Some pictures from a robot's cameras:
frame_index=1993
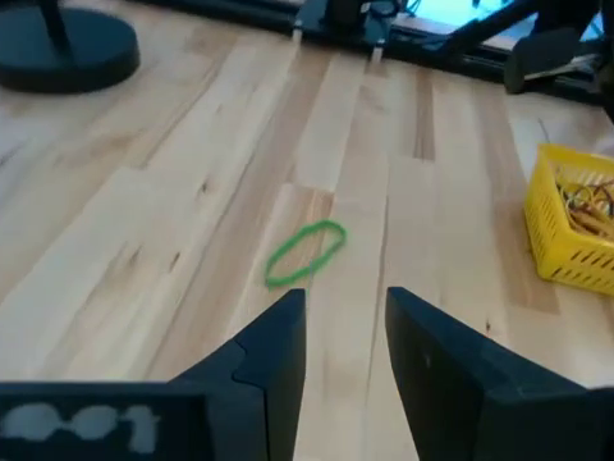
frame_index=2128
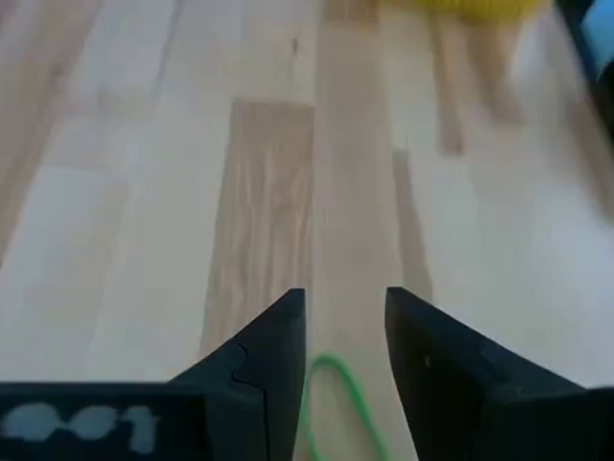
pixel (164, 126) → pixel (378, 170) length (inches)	4.7
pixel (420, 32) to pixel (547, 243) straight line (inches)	6.7
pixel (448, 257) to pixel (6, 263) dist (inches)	8.1
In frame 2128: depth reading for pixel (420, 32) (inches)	11.5
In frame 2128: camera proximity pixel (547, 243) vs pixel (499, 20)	pixel (547, 243)
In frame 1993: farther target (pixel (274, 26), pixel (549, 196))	pixel (274, 26)
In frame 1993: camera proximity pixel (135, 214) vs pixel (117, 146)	pixel (135, 214)
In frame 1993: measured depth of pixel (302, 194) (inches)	13.6
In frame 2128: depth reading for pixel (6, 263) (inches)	7.1
